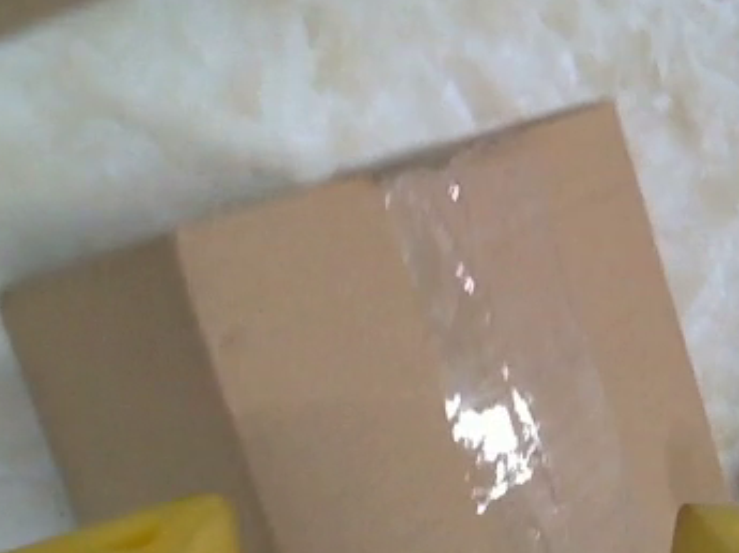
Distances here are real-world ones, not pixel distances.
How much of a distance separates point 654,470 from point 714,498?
0.03 m

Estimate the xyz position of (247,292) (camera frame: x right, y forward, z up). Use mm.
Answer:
(-23, 163, -3)

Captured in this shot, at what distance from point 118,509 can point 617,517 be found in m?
0.14

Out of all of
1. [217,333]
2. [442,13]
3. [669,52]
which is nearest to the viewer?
[217,333]

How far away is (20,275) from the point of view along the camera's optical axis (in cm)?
30.1

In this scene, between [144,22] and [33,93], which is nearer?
[33,93]

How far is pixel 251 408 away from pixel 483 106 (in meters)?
0.29

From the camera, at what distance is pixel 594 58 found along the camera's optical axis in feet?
1.52

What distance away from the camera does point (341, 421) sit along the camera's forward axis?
172 millimetres

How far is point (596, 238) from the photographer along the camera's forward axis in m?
0.22

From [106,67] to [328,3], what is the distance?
106mm

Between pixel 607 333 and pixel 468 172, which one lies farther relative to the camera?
pixel 607 333

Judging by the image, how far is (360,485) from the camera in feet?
0.57

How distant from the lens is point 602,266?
0.22 meters

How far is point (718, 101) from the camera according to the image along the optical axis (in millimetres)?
527

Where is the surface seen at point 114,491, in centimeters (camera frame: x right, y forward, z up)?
(-7.3, 25.3, -6.2)

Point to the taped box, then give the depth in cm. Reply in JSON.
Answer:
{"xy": [463, 423], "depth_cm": 18.8}

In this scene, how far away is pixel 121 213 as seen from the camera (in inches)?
12.60
